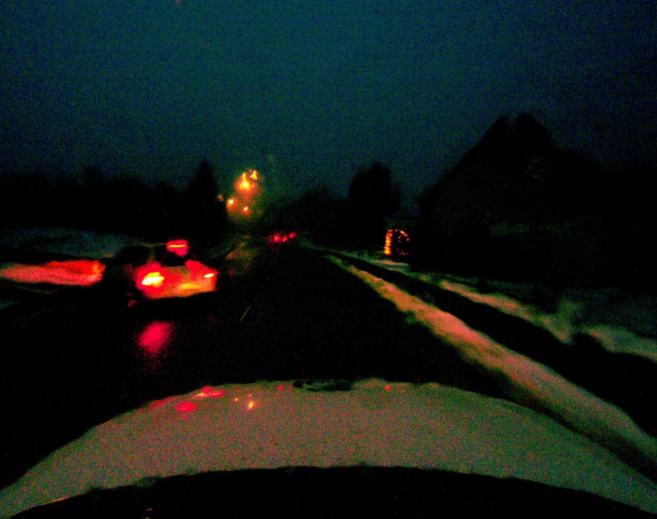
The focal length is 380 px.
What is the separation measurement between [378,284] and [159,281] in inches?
240

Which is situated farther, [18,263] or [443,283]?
[18,263]

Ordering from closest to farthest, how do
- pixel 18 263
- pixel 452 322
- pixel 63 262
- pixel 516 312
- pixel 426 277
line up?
pixel 452 322 → pixel 516 312 → pixel 426 277 → pixel 63 262 → pixel 18 263

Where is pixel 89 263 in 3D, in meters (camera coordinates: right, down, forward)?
(-8.53, 0.11, 13.49)

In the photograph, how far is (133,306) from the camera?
7.89 meters

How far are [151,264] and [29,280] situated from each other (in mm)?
6442

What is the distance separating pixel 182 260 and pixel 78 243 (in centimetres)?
1202

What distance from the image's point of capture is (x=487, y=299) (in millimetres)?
8820

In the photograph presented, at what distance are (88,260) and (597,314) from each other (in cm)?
1490

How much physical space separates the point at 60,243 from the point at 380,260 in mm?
15251

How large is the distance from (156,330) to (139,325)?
2.61 feet

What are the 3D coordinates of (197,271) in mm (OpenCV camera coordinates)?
(-2812, 241, 8197)

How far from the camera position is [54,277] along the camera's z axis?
12152 millimetres

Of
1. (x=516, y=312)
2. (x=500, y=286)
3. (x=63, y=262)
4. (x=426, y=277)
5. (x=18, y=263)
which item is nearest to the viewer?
(x=516, y=312)

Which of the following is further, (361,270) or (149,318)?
(361,270)

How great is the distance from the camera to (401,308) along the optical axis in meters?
8.18

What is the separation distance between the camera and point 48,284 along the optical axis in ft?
36.6

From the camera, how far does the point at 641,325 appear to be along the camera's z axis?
620 cm

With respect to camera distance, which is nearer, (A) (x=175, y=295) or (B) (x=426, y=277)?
(A) (x=175, y=295)

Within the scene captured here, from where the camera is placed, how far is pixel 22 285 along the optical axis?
10312mm

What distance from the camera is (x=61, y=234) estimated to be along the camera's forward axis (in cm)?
1852

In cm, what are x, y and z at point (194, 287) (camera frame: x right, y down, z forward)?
(-284, 57, 815)

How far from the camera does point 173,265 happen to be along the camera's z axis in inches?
311
